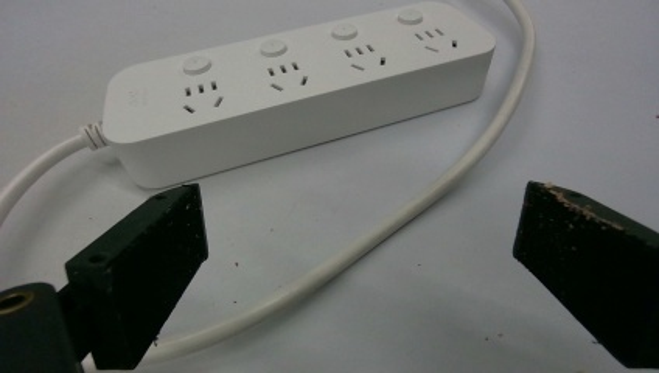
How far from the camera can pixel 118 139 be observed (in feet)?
0.477

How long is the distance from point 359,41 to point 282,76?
0.052 m

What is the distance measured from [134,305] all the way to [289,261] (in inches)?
3.01

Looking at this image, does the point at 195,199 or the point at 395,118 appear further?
the point at 395,118

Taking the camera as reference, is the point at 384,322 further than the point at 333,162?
No

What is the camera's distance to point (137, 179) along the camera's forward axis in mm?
162

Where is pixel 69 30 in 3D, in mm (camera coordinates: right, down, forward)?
(-231, -139, 298)

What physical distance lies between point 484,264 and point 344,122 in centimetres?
9.4

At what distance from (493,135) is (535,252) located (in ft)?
0.303

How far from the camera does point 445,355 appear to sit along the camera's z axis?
0.112 meters

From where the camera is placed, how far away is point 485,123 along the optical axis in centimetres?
18.7

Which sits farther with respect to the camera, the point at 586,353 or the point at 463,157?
the point at 463,157

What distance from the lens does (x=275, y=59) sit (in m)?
0.181

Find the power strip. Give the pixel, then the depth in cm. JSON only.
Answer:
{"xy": [300, 86], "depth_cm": 16.3}

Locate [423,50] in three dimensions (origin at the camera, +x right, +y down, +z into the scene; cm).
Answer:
(5.0, -7.2, 17.9)

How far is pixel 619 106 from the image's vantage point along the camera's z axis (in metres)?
0.190

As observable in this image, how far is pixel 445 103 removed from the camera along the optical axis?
0.190 m

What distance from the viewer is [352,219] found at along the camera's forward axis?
14.9 centimetres

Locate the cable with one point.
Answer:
(404,218)
